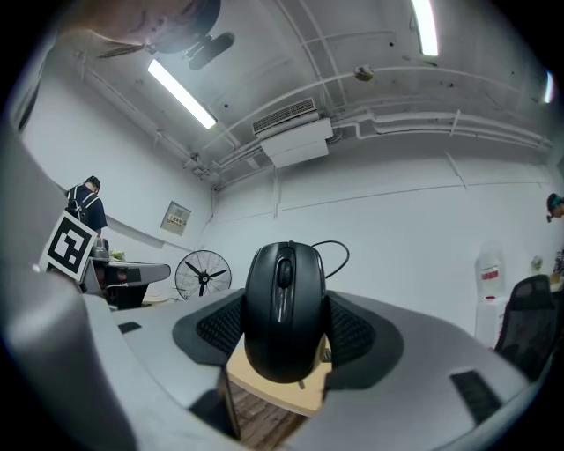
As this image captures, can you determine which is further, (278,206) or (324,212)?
(278,206)

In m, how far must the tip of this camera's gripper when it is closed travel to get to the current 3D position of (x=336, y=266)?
1.32

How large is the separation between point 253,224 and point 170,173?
1.98 m

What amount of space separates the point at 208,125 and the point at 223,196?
172.4 cm

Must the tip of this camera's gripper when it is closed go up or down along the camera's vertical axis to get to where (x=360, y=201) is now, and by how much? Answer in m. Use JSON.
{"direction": "up", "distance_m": 0.341}

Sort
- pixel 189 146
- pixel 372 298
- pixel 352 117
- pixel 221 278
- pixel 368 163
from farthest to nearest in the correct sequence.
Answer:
pixel 189 146, pixel 221 278, pixel 368 163, pixel 352 117, pixel 372 298

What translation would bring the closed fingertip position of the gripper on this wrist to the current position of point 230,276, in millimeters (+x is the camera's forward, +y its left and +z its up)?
(1709, 790, -688)

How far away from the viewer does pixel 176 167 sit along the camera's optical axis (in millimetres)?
2119

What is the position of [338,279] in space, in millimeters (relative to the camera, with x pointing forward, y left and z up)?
(1203, -534, -528)

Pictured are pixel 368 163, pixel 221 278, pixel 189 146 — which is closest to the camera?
pixel 368 163

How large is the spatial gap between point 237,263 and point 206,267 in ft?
1.46

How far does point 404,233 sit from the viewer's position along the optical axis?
41.45 inches

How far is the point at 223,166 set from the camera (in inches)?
91.21

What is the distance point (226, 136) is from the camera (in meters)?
1.83

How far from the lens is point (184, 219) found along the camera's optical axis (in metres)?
2.28

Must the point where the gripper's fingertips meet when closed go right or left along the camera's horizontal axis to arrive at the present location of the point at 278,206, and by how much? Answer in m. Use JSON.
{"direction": "left", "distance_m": 0.076}

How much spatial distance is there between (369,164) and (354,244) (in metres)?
1.16

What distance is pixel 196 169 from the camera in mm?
2359

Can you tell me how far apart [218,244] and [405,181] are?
2996 mm

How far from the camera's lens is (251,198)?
2338mm

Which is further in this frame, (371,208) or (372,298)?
(371,208)

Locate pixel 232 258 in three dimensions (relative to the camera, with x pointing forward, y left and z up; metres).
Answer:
(1.977, 0.821, -0.512)

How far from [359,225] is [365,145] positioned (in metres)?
1.38

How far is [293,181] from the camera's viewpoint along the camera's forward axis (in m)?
2.06

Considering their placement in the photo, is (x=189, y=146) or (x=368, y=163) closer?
(x=368, y=163)

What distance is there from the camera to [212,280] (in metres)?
1.71

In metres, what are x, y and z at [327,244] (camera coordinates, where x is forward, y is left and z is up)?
(1.403, -0.467, -0.201)
